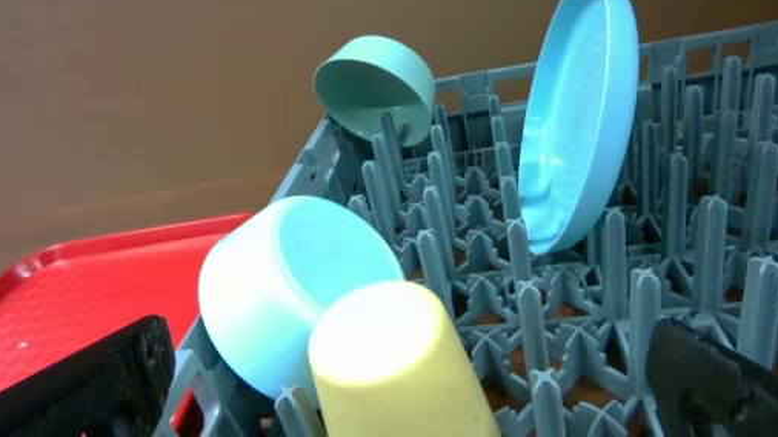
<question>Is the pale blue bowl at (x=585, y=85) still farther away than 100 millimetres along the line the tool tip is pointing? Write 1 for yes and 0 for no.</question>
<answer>1</answer>
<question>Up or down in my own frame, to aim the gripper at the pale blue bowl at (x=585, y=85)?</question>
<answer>down</answer>
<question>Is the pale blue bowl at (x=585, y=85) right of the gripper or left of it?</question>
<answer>right</answer>
